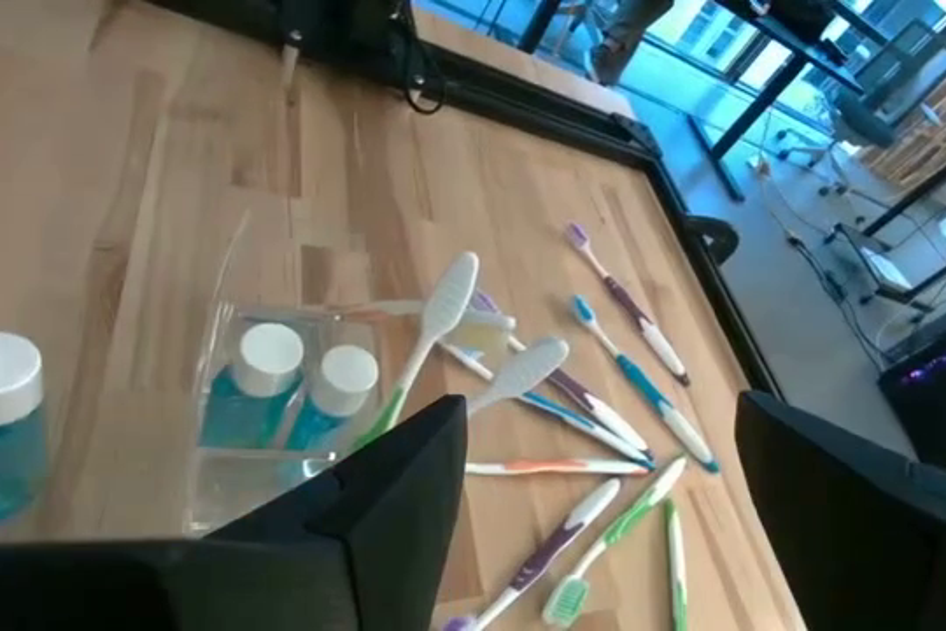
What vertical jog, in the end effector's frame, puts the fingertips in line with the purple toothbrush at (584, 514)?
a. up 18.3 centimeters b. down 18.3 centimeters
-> b.
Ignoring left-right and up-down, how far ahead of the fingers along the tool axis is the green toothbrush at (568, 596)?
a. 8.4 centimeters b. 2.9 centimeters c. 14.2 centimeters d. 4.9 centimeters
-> c.
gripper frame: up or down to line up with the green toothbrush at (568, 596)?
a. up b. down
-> b.
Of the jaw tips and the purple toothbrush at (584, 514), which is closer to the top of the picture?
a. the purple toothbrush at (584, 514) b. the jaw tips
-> b.
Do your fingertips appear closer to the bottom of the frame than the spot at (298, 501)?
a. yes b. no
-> b.
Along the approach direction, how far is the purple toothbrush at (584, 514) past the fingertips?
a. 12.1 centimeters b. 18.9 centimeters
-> b.
